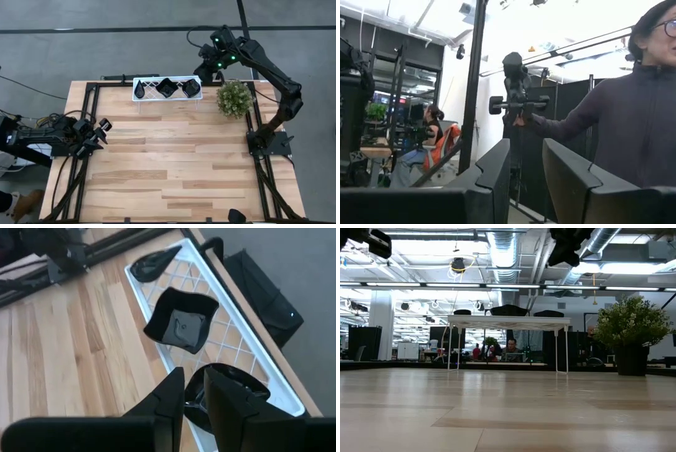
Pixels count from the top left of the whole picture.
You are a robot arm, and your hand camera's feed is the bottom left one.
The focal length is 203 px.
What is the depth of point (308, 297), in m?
1.40
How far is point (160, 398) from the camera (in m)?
0.07
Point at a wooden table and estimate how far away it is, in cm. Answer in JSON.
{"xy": [63, 365], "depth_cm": 52.8}
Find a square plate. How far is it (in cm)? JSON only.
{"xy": [181, 322], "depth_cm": 32.3}
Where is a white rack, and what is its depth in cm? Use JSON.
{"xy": [237, 346], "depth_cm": 30.8}
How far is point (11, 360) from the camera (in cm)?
56.9
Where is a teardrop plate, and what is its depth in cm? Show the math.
Location: (153, 264)
Edges: (133, 276), (175, 255)
Size in the image = sqrt((175 - 133)^2 + (276 - 255)^2) = 47 px
Real size ≈ 8.6 cm
Distance = focal length * real size / size in the image = 203 * 8.6 / 47 = 37.1 cm
